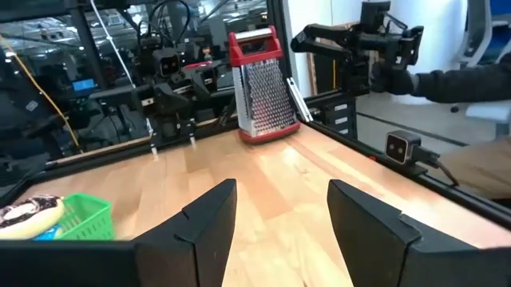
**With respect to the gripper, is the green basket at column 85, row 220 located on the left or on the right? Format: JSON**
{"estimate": "left"}

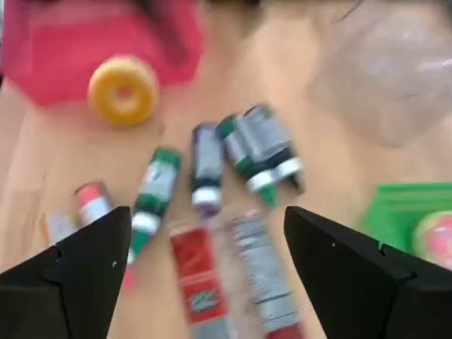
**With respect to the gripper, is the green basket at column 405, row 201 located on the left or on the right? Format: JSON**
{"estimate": "right"}

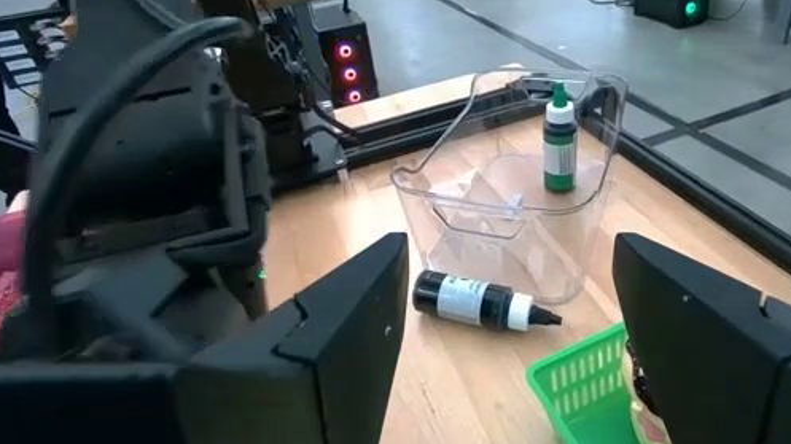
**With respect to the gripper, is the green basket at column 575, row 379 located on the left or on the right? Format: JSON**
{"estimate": "right"}

